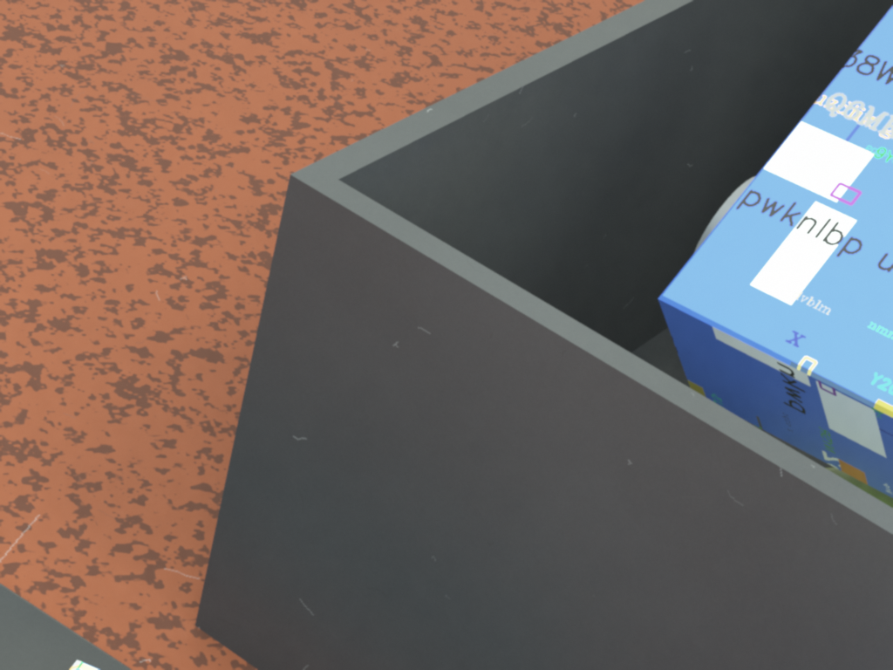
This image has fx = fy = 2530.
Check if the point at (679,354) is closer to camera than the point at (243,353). Yep.
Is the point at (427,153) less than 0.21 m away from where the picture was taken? Nope.
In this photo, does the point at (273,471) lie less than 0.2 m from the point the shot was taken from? Nope.
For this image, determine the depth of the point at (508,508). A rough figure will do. The camera depth at the point at (508,508) is 0.50 m.
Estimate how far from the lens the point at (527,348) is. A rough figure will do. The estimated depth of the point at (527,348) from the camera is 0.48 m.
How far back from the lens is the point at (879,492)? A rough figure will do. Measured from the camera, the point at (879,492) is 0.55 m away.
